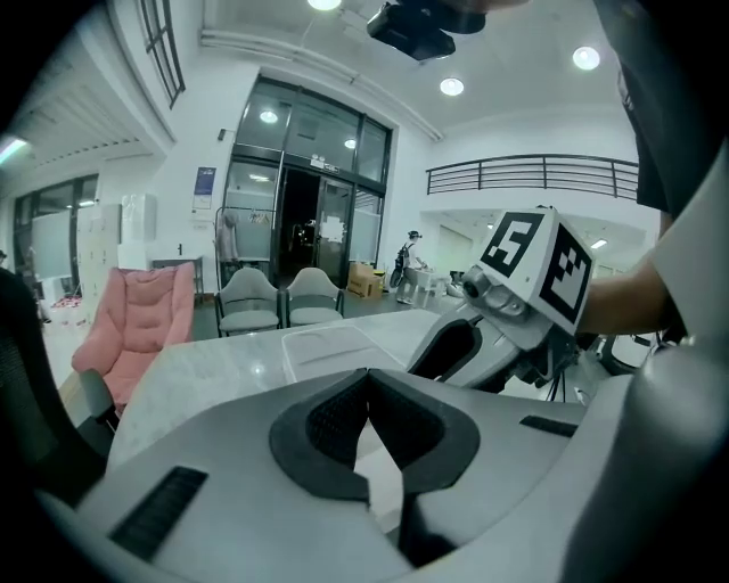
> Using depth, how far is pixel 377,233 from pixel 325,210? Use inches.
65.5in
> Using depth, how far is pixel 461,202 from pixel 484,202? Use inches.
24.7in
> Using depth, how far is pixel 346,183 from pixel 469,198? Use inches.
127.1in
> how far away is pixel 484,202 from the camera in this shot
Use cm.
356.9cm
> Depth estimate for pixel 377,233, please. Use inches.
184.4in
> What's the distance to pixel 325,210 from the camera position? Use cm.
360.6cm
